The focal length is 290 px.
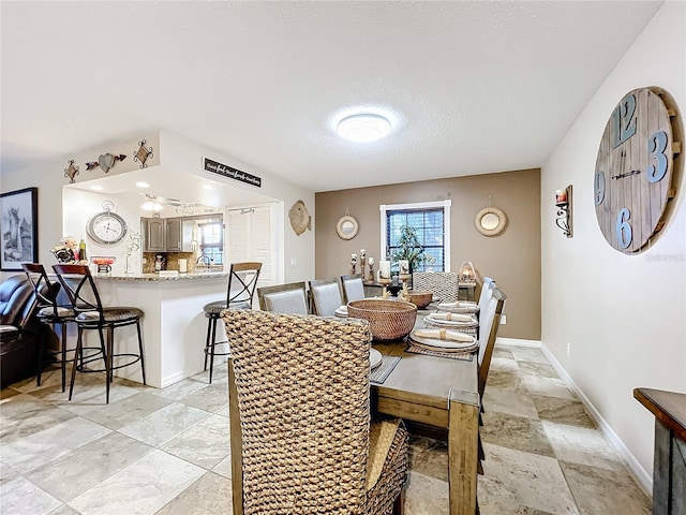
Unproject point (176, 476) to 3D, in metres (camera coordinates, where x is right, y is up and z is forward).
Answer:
(-0.91, -1.20, 1.60)

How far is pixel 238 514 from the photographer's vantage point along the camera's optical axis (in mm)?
1266

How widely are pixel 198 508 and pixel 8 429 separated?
5.75 ft

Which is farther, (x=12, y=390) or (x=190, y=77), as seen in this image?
(x=12, y=390)

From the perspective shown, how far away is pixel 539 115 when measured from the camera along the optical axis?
2.49 meters

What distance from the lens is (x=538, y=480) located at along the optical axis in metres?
1.57

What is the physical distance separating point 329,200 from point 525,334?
145 inches

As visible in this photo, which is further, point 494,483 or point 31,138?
point 31,138

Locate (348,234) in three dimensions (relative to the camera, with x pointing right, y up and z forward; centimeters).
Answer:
(10, 40, 511)

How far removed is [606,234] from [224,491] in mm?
2756

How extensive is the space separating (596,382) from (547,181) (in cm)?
245

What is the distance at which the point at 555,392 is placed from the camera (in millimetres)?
2607

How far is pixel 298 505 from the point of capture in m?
0.96

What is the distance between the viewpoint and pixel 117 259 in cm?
413

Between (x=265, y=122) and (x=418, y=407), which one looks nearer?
(x=418, y=407)

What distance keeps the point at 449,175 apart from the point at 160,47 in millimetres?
3703

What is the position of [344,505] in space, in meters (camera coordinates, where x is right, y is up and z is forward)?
(0.00, -0.76, 0.90)

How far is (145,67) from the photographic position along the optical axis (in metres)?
1.86

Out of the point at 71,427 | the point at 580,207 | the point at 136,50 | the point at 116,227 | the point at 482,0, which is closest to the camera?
the point at 482,0

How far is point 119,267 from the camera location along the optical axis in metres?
4.23

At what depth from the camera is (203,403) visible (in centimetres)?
239

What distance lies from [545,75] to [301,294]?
220cm

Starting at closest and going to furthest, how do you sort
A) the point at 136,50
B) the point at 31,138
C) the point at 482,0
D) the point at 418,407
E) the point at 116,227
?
the point at 418,407, the point at 482,0, the point at 136,50, the point at 31,138, the point at 116,227
